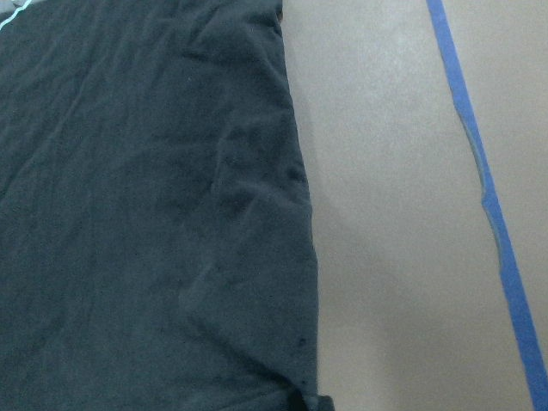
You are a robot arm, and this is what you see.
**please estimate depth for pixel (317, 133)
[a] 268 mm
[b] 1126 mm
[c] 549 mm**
[a] 268 mm

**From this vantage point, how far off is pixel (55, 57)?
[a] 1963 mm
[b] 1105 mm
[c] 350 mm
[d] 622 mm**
[c] 350 mm

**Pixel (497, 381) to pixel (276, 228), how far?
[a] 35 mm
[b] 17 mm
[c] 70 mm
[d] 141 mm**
[d] 141 mm

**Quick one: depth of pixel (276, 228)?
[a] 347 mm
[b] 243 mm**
[b] 243 mm

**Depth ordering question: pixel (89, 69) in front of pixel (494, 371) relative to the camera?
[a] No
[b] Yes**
[a] No

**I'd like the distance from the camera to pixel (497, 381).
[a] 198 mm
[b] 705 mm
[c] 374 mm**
[a] 198 mm

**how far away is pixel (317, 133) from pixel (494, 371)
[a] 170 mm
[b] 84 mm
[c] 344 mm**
[a] 170 mm

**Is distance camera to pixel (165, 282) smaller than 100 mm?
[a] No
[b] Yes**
[a] No

